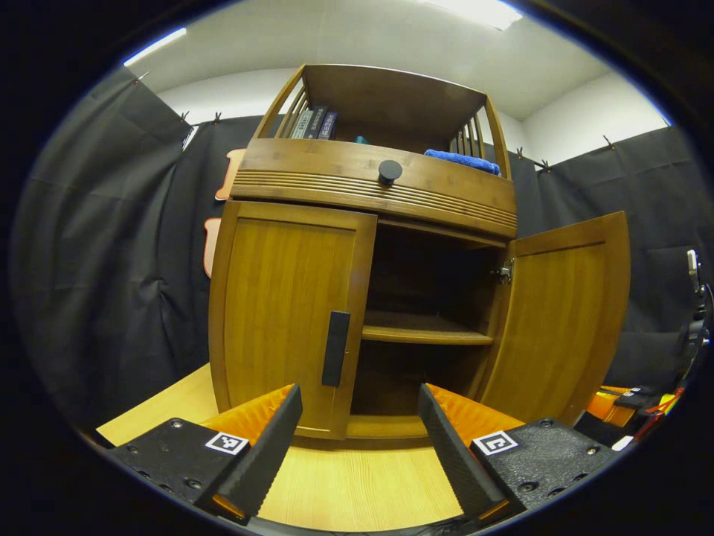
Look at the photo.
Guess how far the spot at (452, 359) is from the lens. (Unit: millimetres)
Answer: About 571 mm.
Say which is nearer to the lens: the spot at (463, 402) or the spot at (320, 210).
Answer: The spot at (463, 402).
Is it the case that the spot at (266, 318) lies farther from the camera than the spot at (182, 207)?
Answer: No.
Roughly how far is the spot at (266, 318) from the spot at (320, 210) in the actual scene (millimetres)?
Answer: About 226 mm.
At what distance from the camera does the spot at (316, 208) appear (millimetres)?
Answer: About 384 mm.
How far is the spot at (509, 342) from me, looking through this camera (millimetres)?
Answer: About 343 mm.
